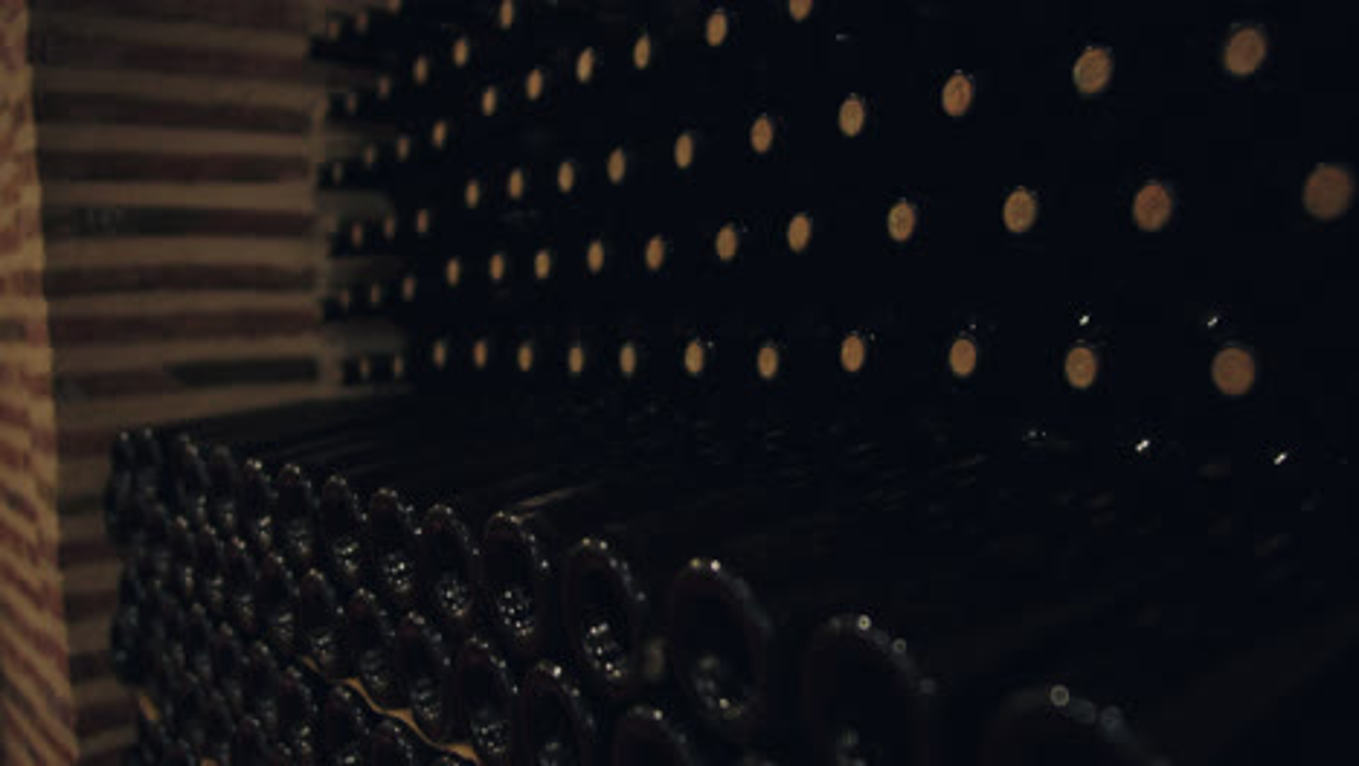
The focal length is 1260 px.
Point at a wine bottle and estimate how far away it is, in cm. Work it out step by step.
Pixel: (428, 677)
Endpoints: (410, 613), (445, 741)
Size in pixels = √((445 − 410)² + (741 − 613)²) = 133 px
Physical size ≈ 7.8 cm
Distance = focal length × physical size ÷ size in pixels = 1260 × 7.8 ÷ 133 = 73.9 cm
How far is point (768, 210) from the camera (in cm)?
74.5
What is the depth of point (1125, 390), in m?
0.587
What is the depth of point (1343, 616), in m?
0.459
